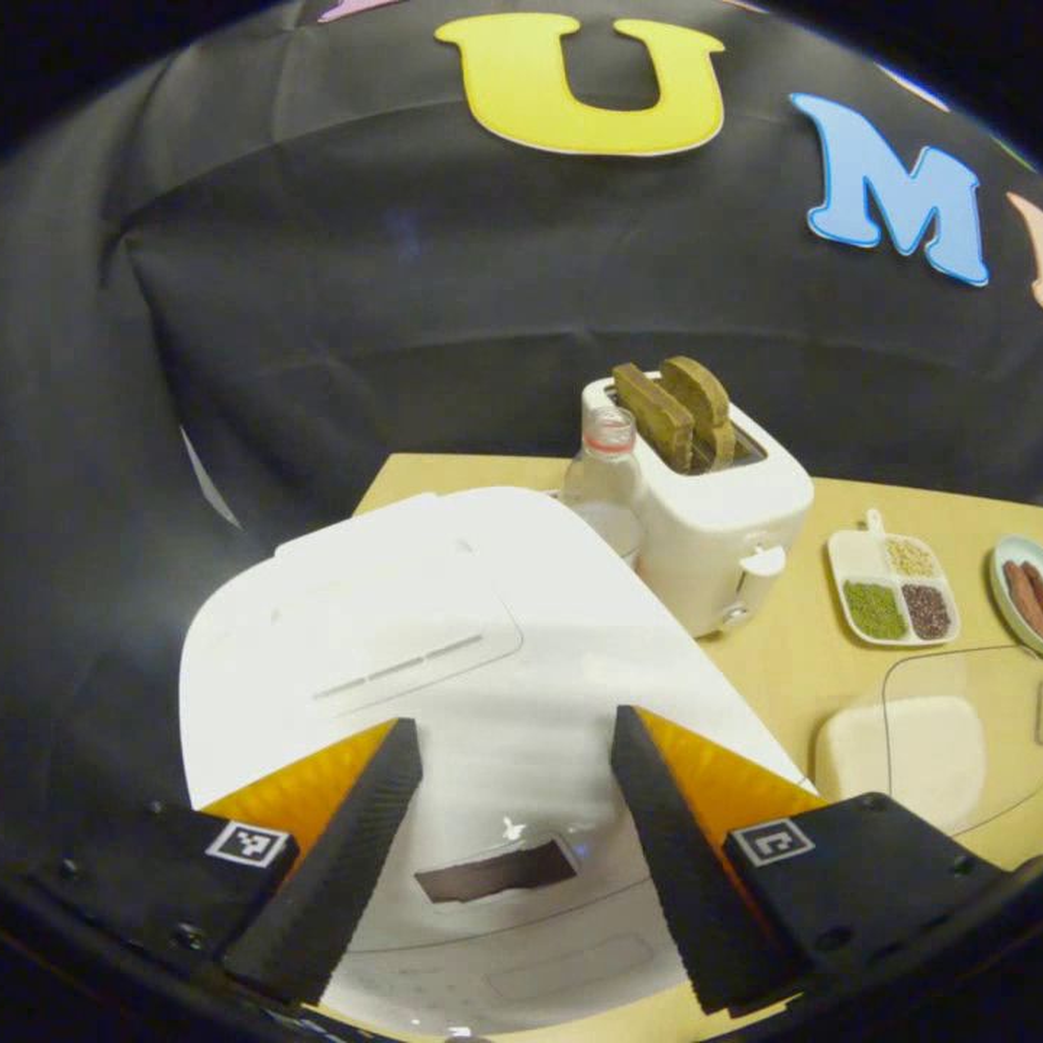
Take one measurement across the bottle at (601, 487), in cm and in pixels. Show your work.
Real size ≈ 6.7 cm
Edges: (560, 490), (637, 486)
Size in the image = √((637 - 560)² + (490 - 486)²) = 77 px
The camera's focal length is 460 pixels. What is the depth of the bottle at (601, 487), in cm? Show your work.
Depth = focal length × real size / size in the image = 460 × 6.7 / 77 = 40.0 cm
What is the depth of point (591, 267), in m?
0.487
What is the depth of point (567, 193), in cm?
41.1
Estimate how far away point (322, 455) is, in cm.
72.7
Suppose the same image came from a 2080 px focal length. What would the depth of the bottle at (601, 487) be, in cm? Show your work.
Depth = focal length × real size / size in the image = 2080 × 6.7 / 77 = 181.0 cm
